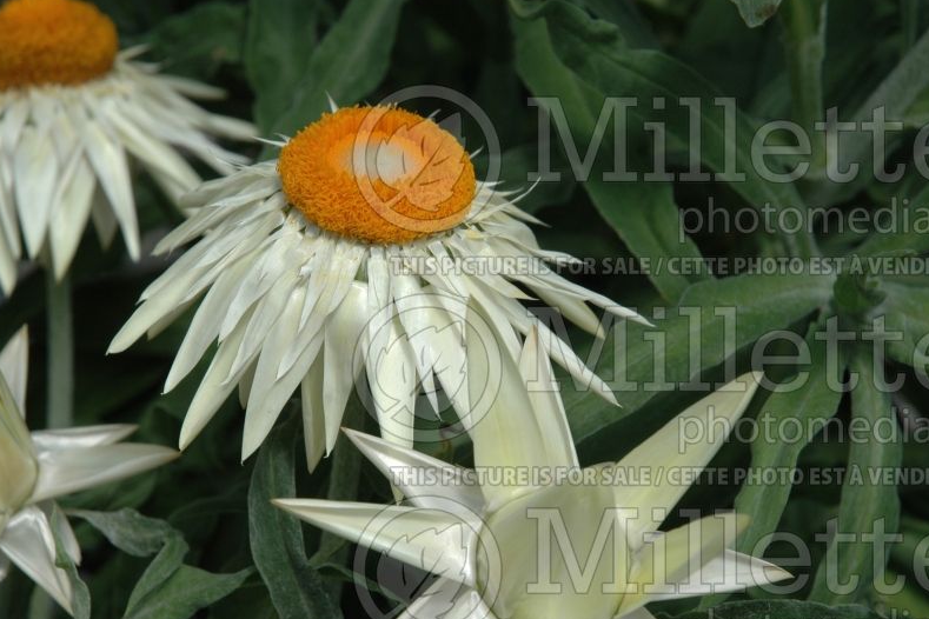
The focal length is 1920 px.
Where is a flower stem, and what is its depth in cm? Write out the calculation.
Location: (59, 352)
Endpoints: (51, 272), (59, 427)
Apparent size = √((59 - 51)² + (427 - 272)²) = 155 px
Real size ≈ 2.0 cm
Depth = focal length × real size / apparent size = 1920 × 2.0 / 155 = 24.8 cm
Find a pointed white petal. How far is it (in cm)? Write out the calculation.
Location: (397, 532)
Endpoints: (272, 501), (472, 553)
Apparent size = √((472 - 272)² + (553 - 501)²) = 207 px
Real size ≈ 1.9 cm
Depth = focal length × real size / apparent size = 1920 × 1.9 / 207 = 17.6 cm
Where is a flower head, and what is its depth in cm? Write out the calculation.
Location: (354, 280)
Endpoints: (119, 332), (566, 257)
Apparent size = √((566 - 119)² + (332 - 257)²) = 453 px
Real size ≈ 4.4 cm
Depth = focal length × real size / apparent size = 1920 × 4.4 / 453 = 18.6 cm
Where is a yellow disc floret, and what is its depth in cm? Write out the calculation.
Location: (377, 174)
Endpoints: (278, 165), (473, 186)
Apparent size = √((473 - 278)² + (186 - 165)²) = 196 px
Real size ≈ 1.9 cm
Depth = focal length × real size / apparent size = 1920 × 1.9 / 196 = 18.6 cm
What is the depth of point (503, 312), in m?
0.19
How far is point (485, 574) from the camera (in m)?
0.17
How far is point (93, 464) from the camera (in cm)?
20.4
